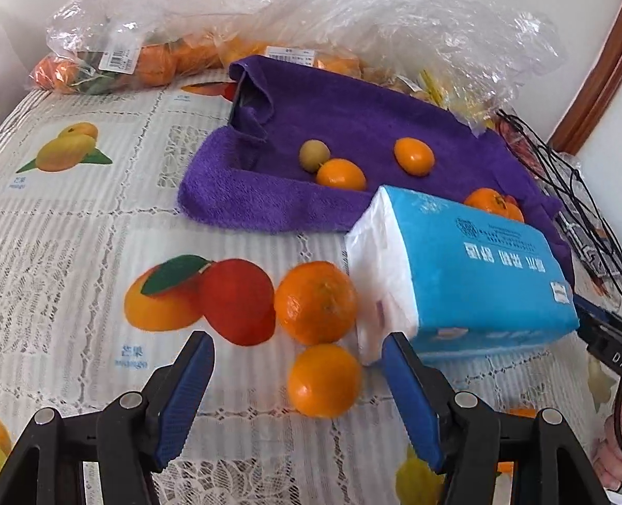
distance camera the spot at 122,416 6.2 centimetres
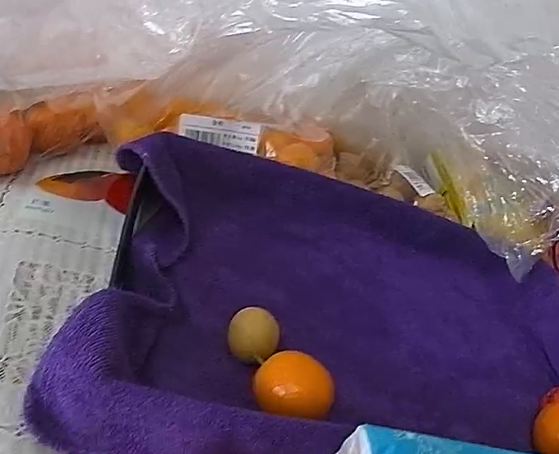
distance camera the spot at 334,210 35.1 centimetres
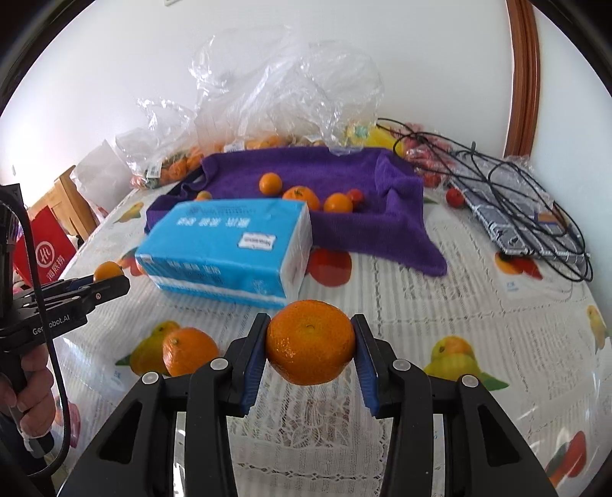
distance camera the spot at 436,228 24.9 centimetres
